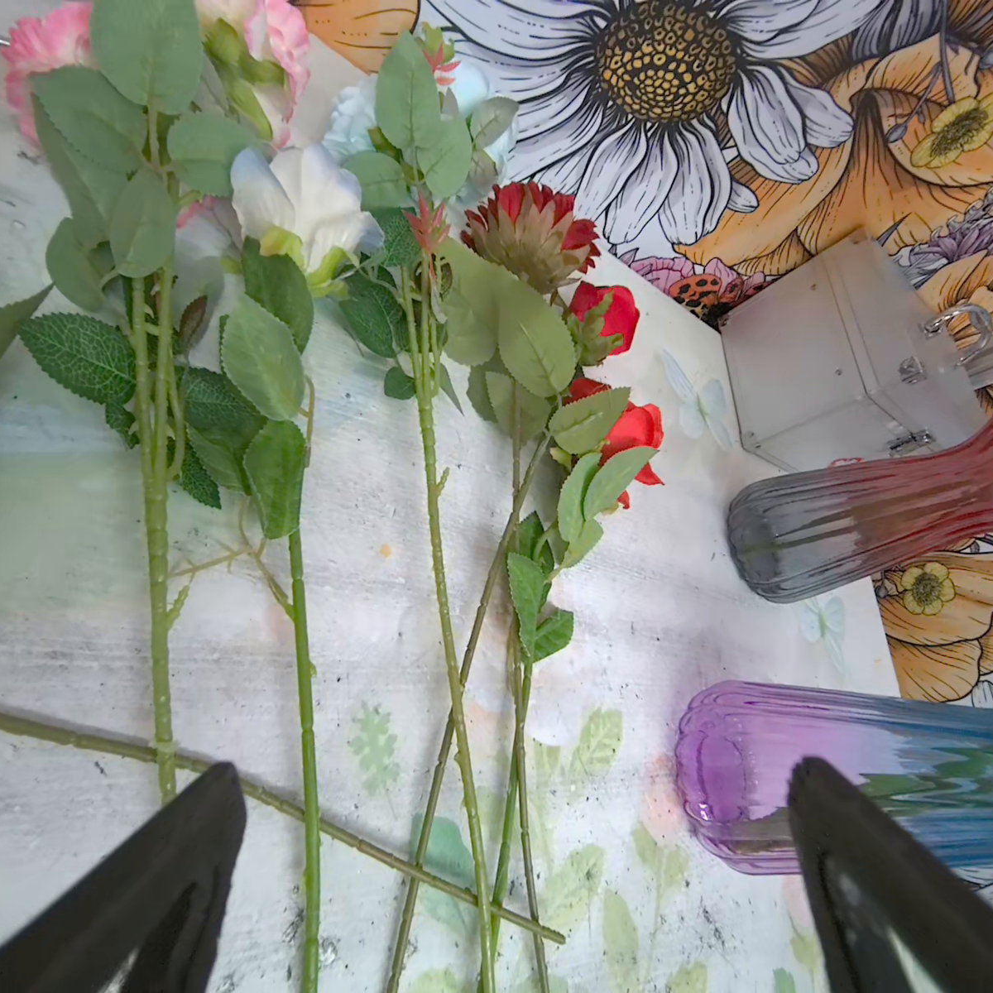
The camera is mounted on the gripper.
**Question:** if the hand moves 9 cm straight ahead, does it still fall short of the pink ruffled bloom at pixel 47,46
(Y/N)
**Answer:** Y

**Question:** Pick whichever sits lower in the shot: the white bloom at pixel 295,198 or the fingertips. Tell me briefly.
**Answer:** The fingertips are lower in the shot.

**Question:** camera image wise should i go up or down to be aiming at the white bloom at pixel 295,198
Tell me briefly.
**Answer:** In the picture, up.

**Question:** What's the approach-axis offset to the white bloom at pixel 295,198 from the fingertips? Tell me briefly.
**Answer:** Roughly 21.1 cm ahead of the tips.

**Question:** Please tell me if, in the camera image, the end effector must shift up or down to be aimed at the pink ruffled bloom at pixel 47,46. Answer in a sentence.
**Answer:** That's a move up.

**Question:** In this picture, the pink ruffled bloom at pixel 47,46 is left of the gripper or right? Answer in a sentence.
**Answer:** For the pink ruffled bloom at pixel 47,46, it's left.

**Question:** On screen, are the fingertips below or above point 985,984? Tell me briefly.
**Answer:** In the shot, the fingertips are above point 985,984.

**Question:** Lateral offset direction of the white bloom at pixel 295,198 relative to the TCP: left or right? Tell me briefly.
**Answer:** Going by the photo, left.

